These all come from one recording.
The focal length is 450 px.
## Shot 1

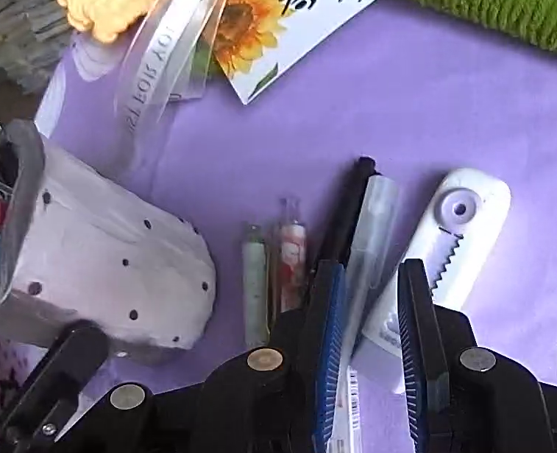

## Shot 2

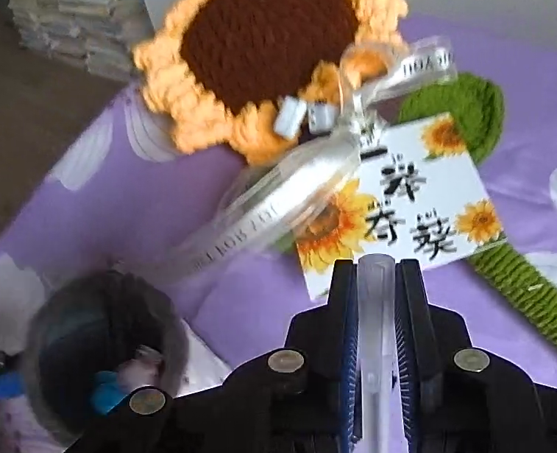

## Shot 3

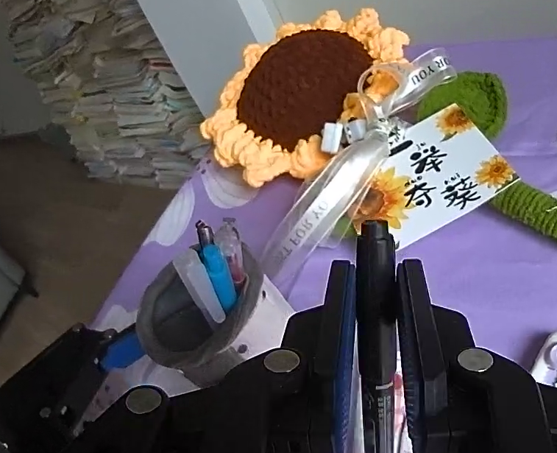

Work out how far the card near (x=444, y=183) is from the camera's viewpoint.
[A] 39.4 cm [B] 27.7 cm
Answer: [B] 27.7 cm
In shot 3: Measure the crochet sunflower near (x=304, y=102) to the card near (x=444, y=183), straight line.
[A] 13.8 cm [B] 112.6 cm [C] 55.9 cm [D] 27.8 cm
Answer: [A] 13.8 cm
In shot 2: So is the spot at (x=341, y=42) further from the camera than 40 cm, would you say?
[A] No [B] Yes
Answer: [A] No
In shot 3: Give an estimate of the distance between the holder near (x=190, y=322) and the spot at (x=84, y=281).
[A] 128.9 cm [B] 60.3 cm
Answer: [A] 128.9 cm
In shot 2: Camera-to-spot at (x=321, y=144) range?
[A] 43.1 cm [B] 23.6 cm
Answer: [B] 23.6 cm
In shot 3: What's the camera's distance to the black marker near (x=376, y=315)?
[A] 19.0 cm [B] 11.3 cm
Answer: [B] 11.3 cm
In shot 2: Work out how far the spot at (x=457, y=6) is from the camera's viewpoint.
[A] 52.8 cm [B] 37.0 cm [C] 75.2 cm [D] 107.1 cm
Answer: [A] 52.8 cm
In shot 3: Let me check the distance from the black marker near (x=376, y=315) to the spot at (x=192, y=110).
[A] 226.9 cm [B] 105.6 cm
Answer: [B] 105.6 cm
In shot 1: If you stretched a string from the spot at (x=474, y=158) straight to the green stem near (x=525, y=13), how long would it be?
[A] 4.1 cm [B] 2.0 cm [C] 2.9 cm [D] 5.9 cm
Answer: [D] 5.9 cm
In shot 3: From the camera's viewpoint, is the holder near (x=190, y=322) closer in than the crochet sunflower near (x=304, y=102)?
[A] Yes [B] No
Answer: [A] Yes
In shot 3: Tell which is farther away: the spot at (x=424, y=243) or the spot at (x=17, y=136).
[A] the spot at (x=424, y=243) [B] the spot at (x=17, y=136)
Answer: [B] the spot at (x=17, y=136)
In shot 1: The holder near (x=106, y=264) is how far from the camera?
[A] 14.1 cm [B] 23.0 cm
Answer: [A] 14.1 cm
